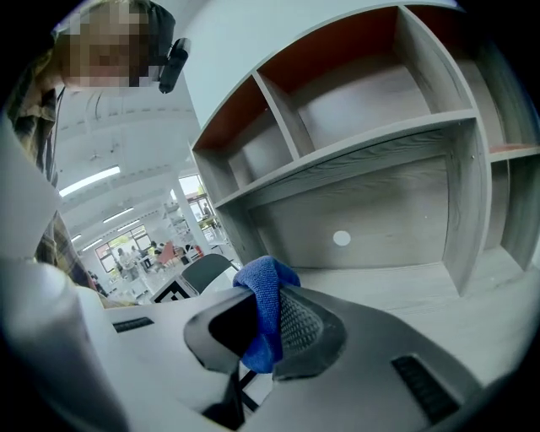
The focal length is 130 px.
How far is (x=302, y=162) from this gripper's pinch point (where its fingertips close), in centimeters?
17.7

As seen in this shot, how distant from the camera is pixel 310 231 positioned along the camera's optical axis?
393mm

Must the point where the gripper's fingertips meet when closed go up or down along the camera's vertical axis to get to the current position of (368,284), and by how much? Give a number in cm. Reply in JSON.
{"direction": "down", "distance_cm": 12.5}

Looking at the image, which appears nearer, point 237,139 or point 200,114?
point 237,139

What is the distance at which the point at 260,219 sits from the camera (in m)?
0.490

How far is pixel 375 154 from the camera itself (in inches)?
8.07

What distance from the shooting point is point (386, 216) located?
0.815 ft

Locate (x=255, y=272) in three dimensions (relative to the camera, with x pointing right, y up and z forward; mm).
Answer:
(-11, -44, 96)

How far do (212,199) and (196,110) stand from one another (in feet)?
1.637

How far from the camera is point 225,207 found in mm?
426

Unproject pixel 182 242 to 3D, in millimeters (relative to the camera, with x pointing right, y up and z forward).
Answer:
(-2807, -801, 3635)

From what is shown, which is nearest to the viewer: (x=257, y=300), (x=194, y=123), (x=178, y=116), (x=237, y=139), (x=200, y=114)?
(x=257, y=300)

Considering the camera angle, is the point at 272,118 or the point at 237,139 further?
the point at 237,139

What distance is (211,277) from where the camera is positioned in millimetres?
797

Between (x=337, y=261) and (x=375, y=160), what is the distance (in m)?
0.311

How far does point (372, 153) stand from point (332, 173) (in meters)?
0.099

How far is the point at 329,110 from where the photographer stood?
23.0 centimetres

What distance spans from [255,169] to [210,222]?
4139 mm

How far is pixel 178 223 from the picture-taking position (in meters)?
3.522

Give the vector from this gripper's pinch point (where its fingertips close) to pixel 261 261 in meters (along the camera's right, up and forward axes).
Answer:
(0.001, 0.018, -0.006)

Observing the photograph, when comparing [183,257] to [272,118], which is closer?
[272,118]

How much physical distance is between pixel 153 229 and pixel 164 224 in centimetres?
38.4

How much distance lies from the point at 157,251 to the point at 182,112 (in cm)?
394.9

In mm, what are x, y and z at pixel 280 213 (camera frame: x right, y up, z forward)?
(38, 16, 428)

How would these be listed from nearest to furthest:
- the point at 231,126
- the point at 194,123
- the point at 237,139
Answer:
the point at 231,126 < the point at 237,139 < the point at 194,123

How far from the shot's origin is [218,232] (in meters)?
4.124

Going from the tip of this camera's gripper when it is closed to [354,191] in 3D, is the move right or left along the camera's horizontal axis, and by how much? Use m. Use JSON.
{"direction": "right", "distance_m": 0.217}
